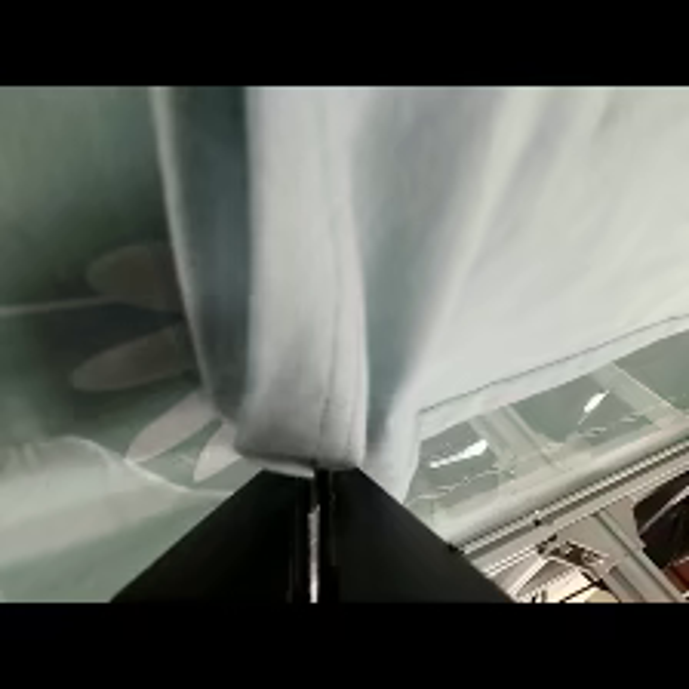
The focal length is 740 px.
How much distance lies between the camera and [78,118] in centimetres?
8.4

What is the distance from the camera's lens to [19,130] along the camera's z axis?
0.082m

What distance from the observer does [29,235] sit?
0.303ft

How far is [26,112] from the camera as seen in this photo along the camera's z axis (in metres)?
0.081

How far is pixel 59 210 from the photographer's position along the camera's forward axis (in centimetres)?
9.2

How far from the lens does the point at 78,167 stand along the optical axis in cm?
8.8

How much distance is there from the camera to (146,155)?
0.301ft

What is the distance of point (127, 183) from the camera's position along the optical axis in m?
0.093

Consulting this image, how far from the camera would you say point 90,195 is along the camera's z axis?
92mm
